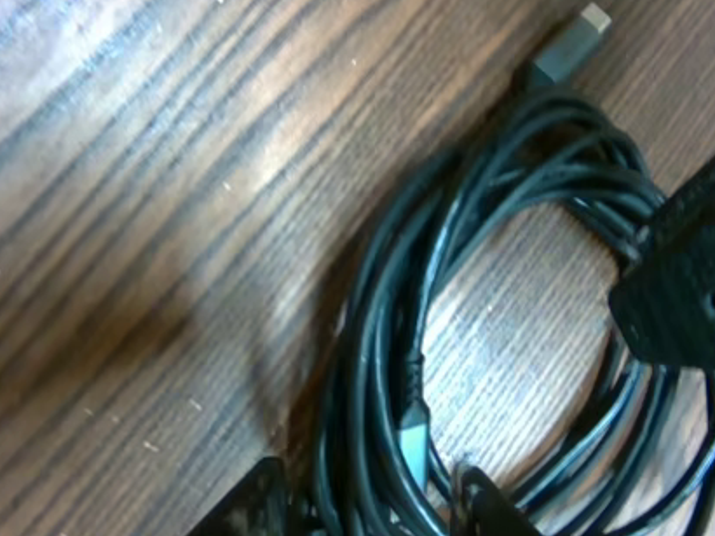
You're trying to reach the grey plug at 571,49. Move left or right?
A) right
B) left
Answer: A) right
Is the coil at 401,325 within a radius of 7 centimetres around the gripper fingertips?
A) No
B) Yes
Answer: B) Yes
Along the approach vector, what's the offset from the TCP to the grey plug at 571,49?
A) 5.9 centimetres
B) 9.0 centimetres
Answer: B) 9.0 centimetres
